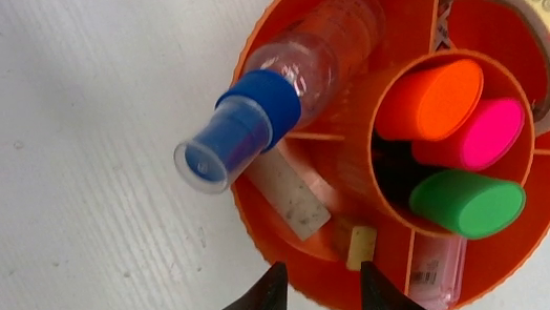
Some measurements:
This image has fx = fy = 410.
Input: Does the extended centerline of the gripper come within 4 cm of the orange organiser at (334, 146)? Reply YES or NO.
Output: YES.
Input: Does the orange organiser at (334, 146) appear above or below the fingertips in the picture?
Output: Above.
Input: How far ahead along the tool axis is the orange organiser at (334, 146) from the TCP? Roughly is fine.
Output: About 4 cm.
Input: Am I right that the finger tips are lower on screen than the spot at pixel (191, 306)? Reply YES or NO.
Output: NO.
